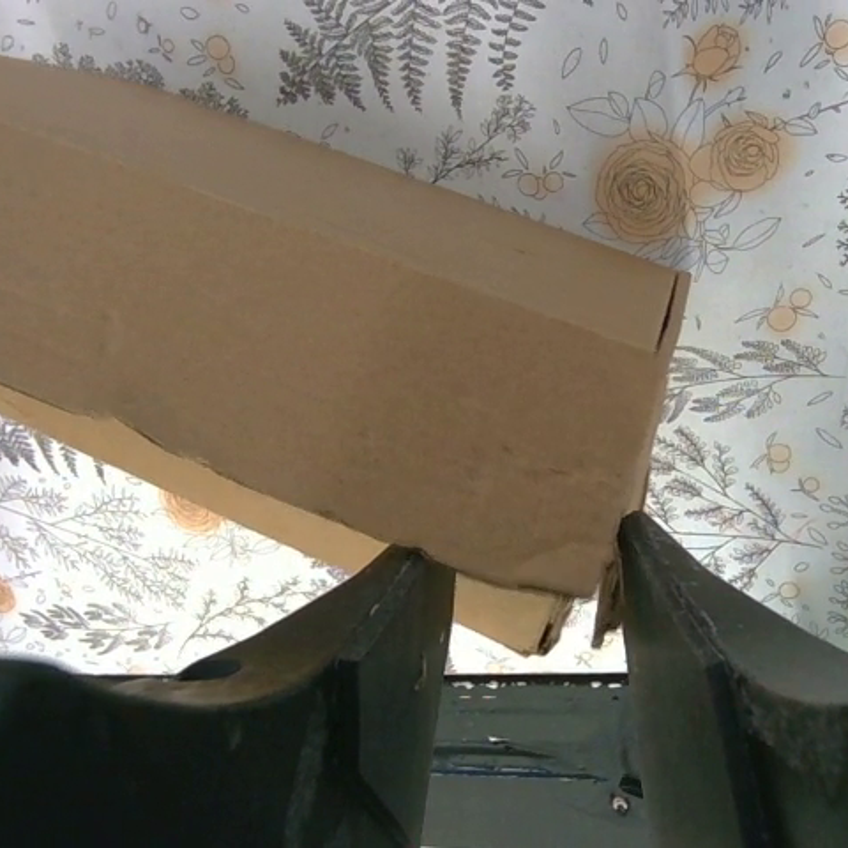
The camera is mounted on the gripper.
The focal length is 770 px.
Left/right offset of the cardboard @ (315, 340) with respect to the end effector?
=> left by 1.8 inches
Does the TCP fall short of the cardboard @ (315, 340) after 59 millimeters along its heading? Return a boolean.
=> false
